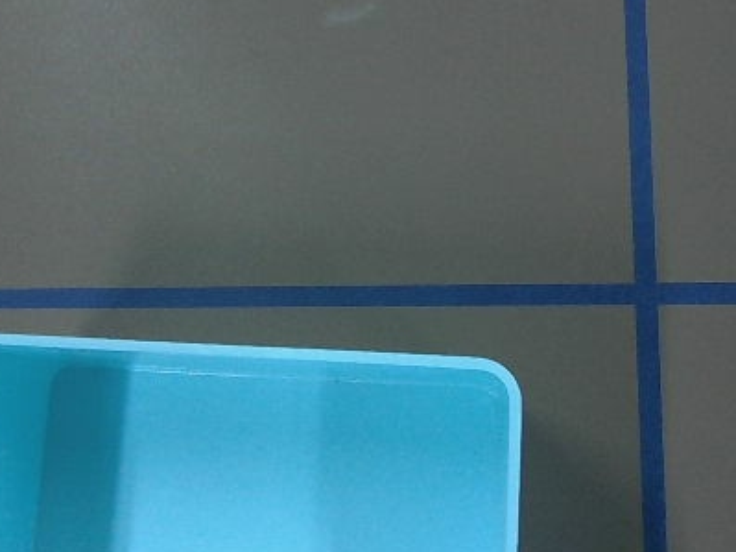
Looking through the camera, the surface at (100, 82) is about 45.3 cm away.
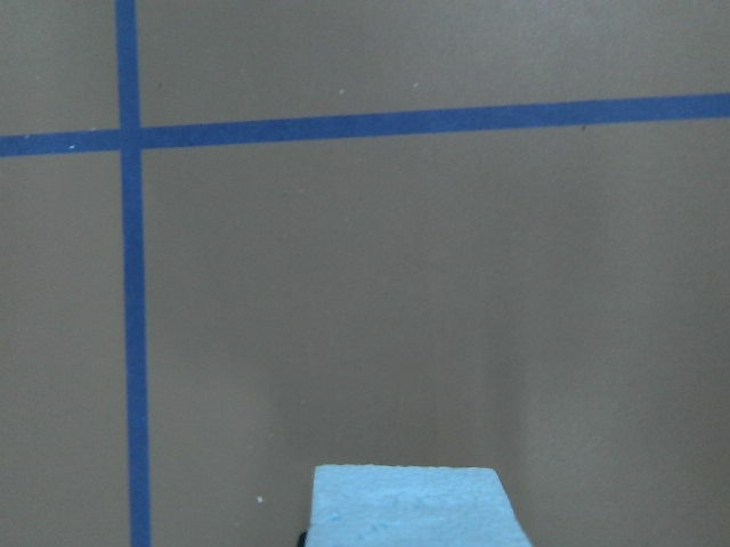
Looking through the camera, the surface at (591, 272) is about 21.9 cm away.
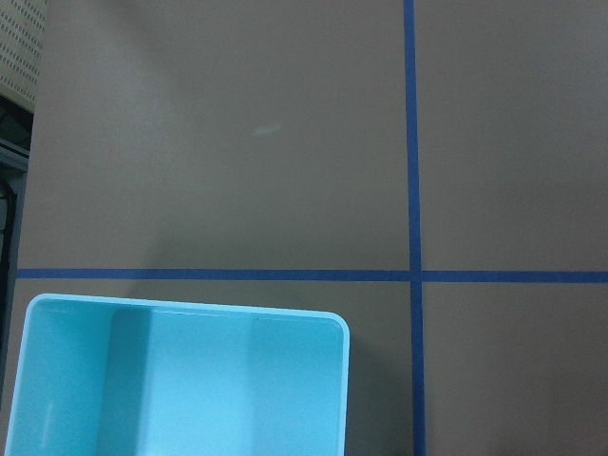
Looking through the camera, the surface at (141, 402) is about 41.2 cm away.
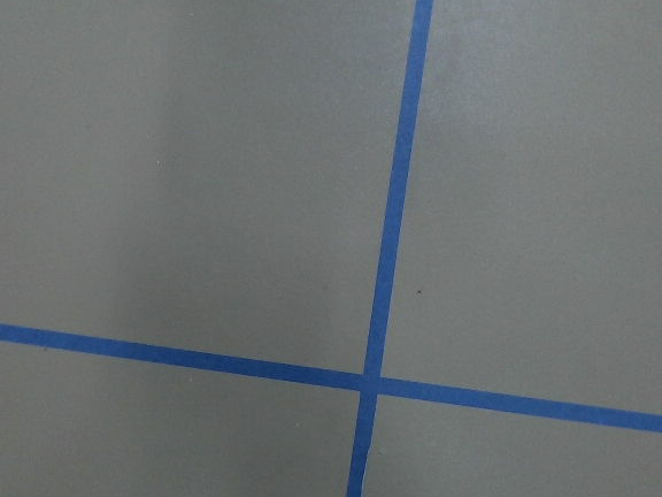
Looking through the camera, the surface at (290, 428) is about 31.5 cm away.
